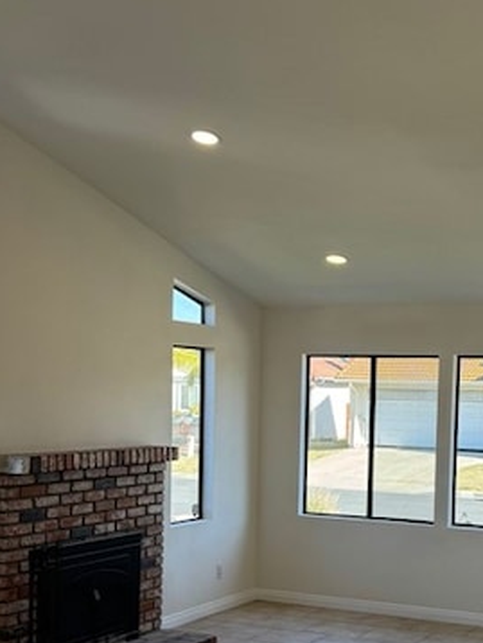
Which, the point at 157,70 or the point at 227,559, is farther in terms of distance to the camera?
the point at 227,559

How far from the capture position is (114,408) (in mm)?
6458

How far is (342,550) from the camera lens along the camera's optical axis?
25.1 ft

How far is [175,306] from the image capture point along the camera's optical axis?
23.7 feet

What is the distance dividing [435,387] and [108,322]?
2521 mm

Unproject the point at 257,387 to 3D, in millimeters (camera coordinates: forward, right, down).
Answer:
(8096, 135, 535)

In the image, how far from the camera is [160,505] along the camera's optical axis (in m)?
6.70

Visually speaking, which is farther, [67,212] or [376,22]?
[67,212]

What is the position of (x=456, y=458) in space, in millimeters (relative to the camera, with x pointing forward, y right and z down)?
(7277, 1603, 1019)

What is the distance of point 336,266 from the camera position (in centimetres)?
704

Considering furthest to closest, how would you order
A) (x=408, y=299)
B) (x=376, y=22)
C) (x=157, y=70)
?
(x=408, y=299), (x=157, y=70), (x=376, y=22)

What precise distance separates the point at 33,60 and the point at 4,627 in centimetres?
294

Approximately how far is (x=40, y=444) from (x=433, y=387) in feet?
9.95

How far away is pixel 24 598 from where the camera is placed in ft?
18.3

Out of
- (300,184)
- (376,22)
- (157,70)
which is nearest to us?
(376,22)

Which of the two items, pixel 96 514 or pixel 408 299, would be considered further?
pixel 408 299

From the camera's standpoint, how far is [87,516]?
6.03 m

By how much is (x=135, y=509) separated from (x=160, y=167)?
7.00 ft

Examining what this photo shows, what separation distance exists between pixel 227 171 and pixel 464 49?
1.97m

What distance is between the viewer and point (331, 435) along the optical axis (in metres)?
7.89

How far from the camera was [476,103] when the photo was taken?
454 centimetres

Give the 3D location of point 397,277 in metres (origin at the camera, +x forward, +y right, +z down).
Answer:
(7.02, 1.10, -0.30)

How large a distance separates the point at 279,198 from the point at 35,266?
4.78 feet
